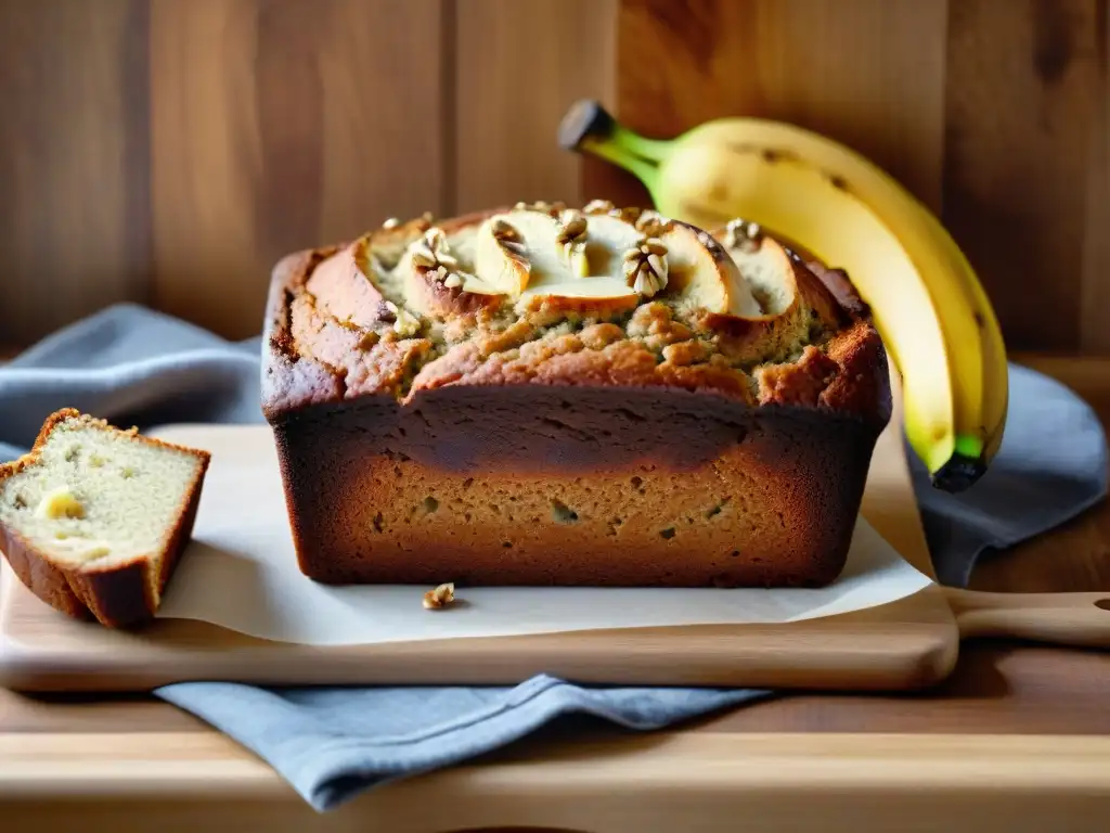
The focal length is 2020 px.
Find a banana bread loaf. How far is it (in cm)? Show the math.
Position in the image: (568, 402)
Opposite edges: (267, 394), (888, 415)
Apparent span = sqrt((888 - 267)^2 + (415 - 394)^2) = 621 px
True span: about 19.0 cm
Depth = focal length * true span / apparent span = 2020 * 19.0 / 621 = 61.8 cm
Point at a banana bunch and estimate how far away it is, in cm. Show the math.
Position in the image: (846, 240)
Opposite edges: (586, 100), (1006, 400)
Apparent span = sqrt((1006 - 586)^2 + (400 - 100)^2) = 516 px
True span: about 18.6 cm
Depth = focal length * true span / apparent span = 2020 * 18.6 / 516 = 72.8 cm
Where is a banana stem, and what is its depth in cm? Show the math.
Position in the image: (621, 158)
Opposite edges: (583, 139), (655, 178)
Apparent span = sqrt((655 - 583)^2 + (178 - 139)^2) = 82 px
True span: about 3.2 cm
Depth = focal length * true span / apparent span = 2020 * 3.2 / 82 = 78.8 cm
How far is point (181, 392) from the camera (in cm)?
74.8
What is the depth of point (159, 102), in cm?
79.7
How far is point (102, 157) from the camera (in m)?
0.806
